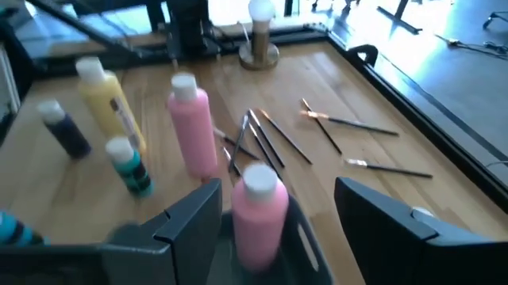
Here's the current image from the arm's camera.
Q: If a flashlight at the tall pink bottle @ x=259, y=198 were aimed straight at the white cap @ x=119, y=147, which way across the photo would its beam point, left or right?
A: Left
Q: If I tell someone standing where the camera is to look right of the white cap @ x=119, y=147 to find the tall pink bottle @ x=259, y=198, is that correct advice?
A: Yes
